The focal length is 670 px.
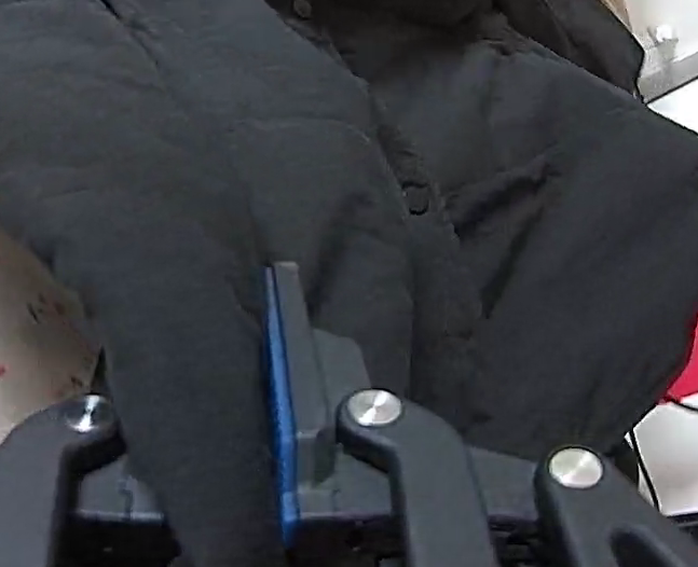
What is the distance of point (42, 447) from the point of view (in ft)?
0.25

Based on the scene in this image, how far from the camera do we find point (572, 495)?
0.250 ft

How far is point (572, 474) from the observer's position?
3.14 inches

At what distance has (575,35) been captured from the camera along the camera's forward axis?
2.278 ft

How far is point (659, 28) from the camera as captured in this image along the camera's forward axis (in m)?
1.97

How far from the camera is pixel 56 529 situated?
0.06 metres

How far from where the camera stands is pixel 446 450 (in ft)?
0.27

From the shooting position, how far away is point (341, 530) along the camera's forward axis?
81 mm
